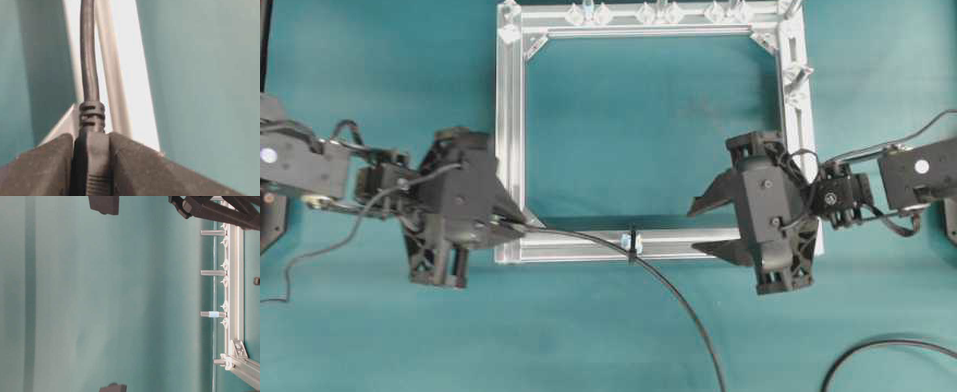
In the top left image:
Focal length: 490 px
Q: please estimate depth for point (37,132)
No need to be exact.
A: Roughly 22 cm.
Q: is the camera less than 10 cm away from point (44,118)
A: no
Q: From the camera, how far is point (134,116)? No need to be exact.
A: Its depth is about 20 cm.
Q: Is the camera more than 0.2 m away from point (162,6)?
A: yes
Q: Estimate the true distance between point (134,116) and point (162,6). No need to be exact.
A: Roughly 7 cm in a straight line.
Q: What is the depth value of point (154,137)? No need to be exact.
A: It's about 20 cm away.
